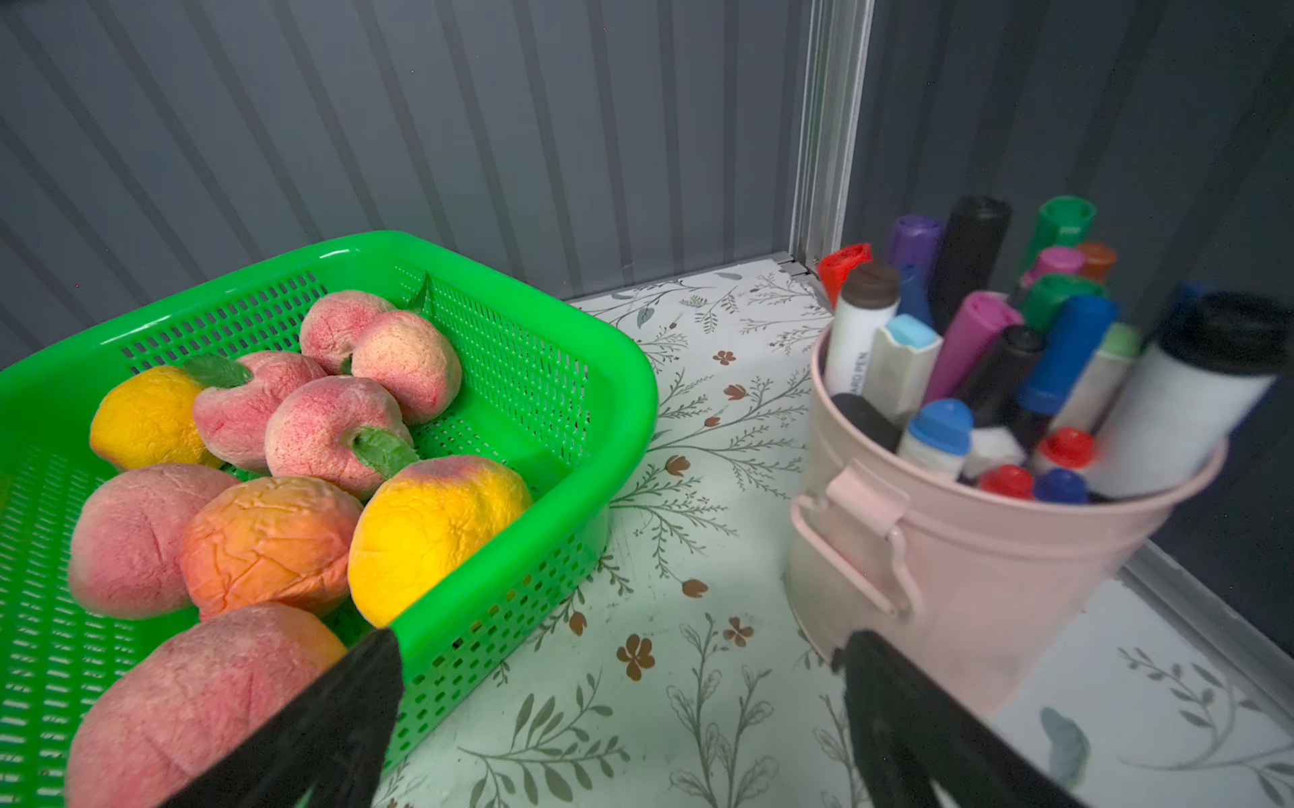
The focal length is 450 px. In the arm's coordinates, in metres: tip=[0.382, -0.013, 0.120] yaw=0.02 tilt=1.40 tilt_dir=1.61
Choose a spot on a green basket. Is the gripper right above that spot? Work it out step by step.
Green basket: at (561, 392)
Spot straight below the gripper: below the image
Offset right in the image ≈ -0.043 m
Offset up in the image ≈ 0.153 m
Image right, in the arm's axes = (cos(yaw), sin(yaw)) = (cos(0.02), sin(0.02)) = (1.000, 0.020)
Image up, in the arm's axes = (-sin(yaw), cos(yaw)) = (-0.020, 1.000)
Move = offset right × image right + offset up × image up = -0.043 × (1.000, 0.020) + 0.153 × (-0.020, 1.000) = (-0.046, 0.152) m
New position = tip + move = (0.382, -0.013) + (-0.046, 0.152) = (0.336, 0.139) m
Distance to move = √((-0.046)² + 0.152²) = 0.159 m
Lined up (within 0.02 m)? 0.159 ≥ 0.02, so no
